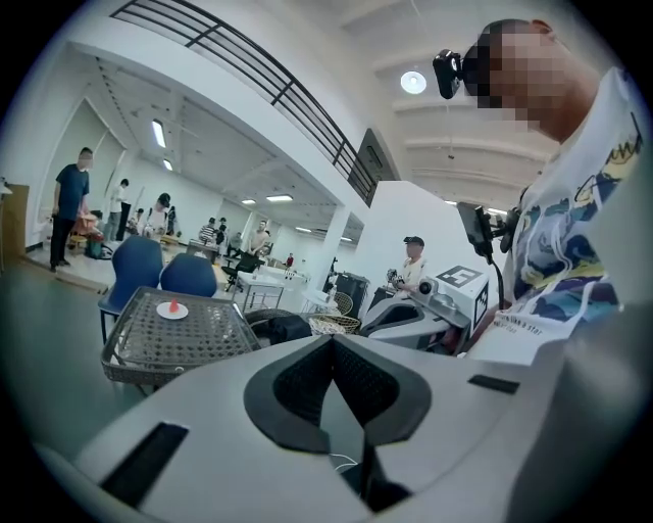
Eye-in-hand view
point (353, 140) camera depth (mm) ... 3051
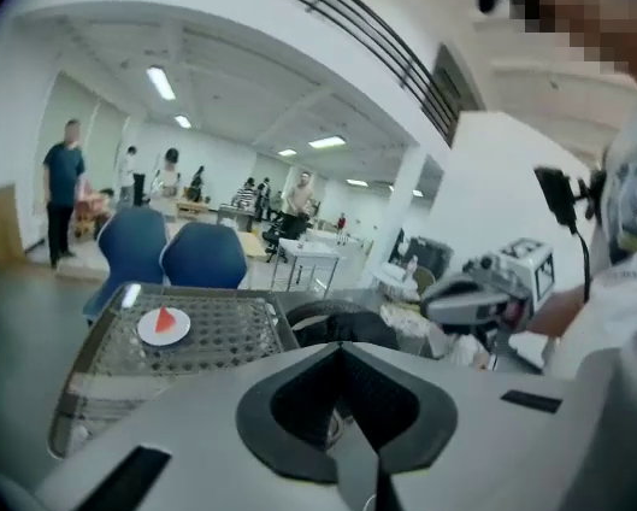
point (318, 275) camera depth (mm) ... 2944
